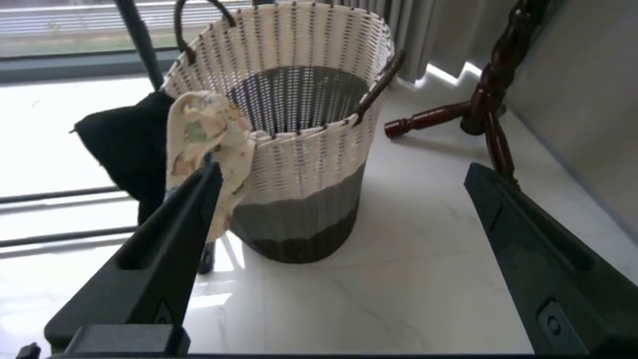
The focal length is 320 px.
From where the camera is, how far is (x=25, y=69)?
1211mm

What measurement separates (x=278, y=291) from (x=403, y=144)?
1.995 ft

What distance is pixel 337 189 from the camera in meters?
0.56

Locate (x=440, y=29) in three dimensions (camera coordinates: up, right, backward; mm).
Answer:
(535, 430, -1143)

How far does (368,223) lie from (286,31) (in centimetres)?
51.3

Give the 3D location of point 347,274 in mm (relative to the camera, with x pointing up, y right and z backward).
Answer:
(-228, 68, -775)

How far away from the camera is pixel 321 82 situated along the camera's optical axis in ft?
2.65

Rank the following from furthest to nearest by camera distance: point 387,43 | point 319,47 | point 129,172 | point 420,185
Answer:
point 420,185, point 319,47, point 387,43, point 129,172

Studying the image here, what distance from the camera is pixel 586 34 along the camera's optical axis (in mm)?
893

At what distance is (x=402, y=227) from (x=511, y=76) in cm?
48.2

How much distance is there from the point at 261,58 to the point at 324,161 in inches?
14.42

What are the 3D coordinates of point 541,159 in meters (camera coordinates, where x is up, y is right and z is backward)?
(0.066, 0.711, -1.024)

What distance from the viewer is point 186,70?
545 millimetres

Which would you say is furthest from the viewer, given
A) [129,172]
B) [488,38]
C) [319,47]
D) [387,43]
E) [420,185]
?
[488,38]

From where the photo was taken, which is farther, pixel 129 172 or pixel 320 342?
pixel 320 342

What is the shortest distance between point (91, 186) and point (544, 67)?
4.743 feet

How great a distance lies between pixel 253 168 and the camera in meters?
0.46

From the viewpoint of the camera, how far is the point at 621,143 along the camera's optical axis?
0.84 meters

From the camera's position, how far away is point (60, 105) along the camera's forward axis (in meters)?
1.15

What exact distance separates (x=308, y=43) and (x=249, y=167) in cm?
43.4

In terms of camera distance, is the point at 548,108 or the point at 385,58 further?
the point at 548,108

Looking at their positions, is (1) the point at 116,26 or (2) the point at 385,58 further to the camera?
(1) the point at 116,26

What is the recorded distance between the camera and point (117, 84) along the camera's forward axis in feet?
4.04
